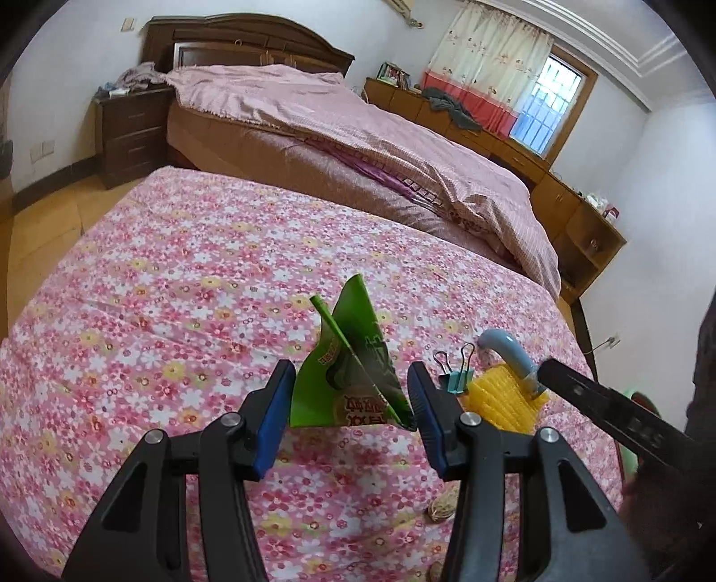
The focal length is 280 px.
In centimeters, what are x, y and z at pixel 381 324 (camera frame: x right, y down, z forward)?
(1.9, 1.9, 18.9)

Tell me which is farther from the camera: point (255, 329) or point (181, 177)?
point (181, 177)

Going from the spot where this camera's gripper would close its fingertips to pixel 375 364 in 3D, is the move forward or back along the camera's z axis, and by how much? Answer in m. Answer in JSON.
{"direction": "back", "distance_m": 0.031}

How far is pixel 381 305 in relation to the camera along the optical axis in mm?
202

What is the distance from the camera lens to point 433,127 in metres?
2.486

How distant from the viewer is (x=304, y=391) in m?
0.112

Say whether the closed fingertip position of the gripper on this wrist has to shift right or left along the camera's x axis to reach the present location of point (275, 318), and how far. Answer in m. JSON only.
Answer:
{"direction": "left", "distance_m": 0.047}

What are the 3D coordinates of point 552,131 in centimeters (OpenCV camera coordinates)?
(233.9, -194.3, 216.7)

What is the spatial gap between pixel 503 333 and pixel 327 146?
764 mm

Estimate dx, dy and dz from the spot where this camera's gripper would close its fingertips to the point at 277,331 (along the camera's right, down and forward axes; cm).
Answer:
(-4.5, -1.4, 2.6)

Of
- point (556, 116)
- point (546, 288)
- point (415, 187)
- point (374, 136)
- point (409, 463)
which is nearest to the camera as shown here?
point (409, 463)

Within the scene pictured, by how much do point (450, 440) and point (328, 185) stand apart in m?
0.762

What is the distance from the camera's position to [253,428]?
71 mm

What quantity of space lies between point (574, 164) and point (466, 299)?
3.319 meters

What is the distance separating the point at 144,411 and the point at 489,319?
27.2 cm

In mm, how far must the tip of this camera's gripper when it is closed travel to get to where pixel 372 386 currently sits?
35

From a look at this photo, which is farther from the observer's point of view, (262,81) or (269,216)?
(262,81)

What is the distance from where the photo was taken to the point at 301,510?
3.65 inches

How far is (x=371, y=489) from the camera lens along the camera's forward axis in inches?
4.28

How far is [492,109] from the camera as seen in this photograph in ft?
7.439

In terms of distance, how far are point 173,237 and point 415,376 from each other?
195 millimetres

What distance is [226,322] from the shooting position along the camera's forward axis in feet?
0.484

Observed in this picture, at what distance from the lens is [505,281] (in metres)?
0.307

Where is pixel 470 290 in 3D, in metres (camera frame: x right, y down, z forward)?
(0.118, -0.006, 0.262)

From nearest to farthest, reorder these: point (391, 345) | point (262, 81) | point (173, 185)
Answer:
point (391, 345) < point (173, 185) < point (262, 81)

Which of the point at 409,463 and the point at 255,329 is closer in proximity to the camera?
the point at 409,463

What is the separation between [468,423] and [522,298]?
28.8 cm
